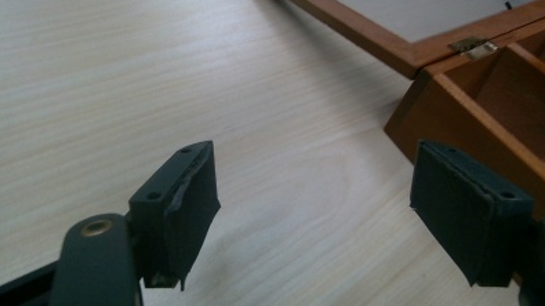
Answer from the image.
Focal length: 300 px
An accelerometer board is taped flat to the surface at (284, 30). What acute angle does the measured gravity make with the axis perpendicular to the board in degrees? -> 0
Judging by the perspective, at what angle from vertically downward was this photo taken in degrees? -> 32
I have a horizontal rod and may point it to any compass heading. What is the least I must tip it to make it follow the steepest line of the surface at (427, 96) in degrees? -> 88
